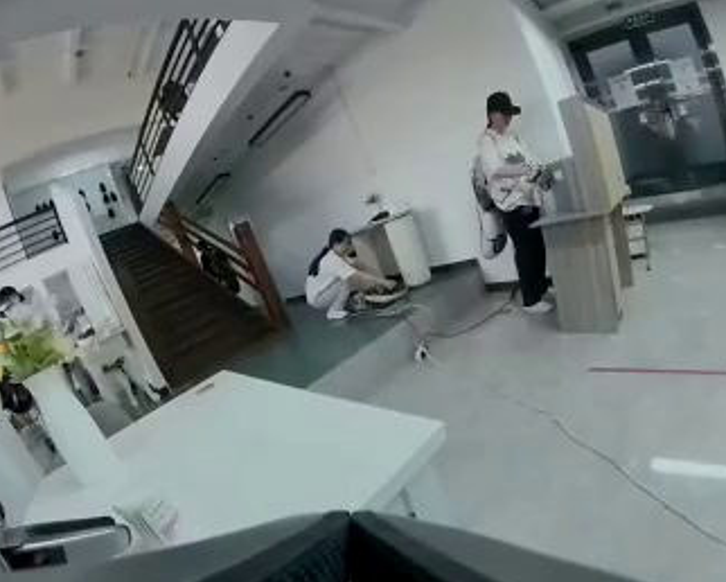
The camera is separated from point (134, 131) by 5.46 meters.
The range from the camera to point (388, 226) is 3.33 meters.
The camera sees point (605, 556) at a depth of 0.63 meters.
